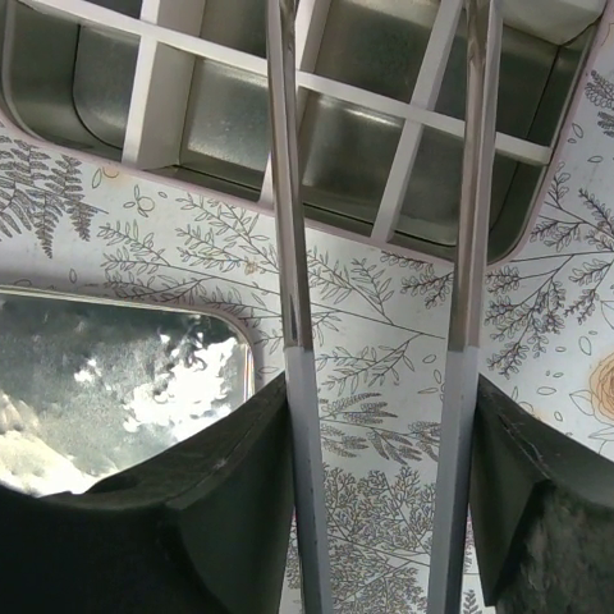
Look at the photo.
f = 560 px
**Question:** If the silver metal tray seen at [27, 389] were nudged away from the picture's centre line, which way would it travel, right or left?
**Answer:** left

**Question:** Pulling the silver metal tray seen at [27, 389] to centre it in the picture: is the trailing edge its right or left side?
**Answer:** left

